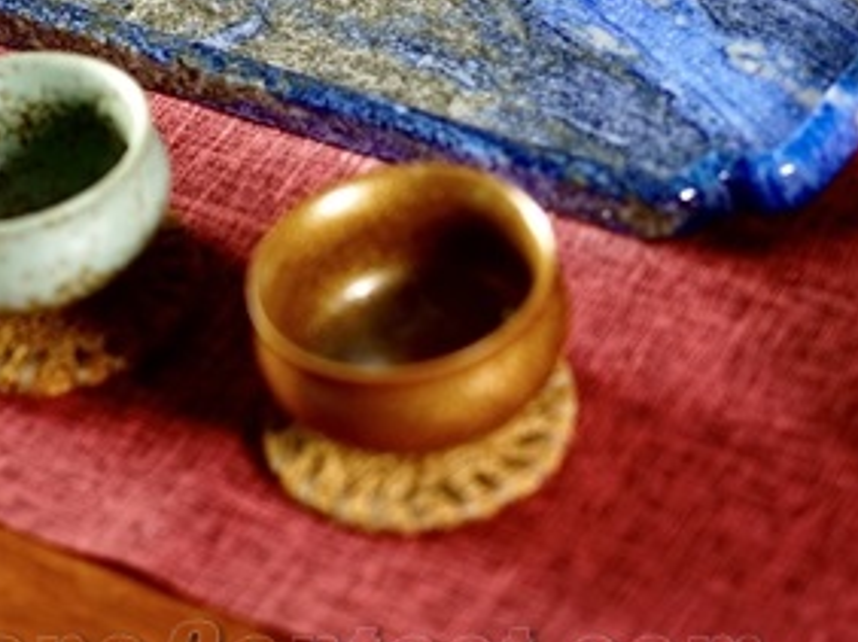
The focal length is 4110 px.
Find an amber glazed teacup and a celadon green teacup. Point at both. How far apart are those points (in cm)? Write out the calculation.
Amber glazed teacup: at (409, 308), depth ≈ 93.3 cm
Celadon green teacup: at (13, 181), depth ≈ 97.3 cm
Difference across the image ≈ 9.6 cm
Depth difference = 97.3 - 93.3 = 4.0 cm
Distance = √(difference across the image² + depth difference²) = √(9.6² + 4.0²) = 10.4 cm
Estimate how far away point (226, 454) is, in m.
0.93
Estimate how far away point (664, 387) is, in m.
0.93
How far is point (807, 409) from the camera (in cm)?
92.1
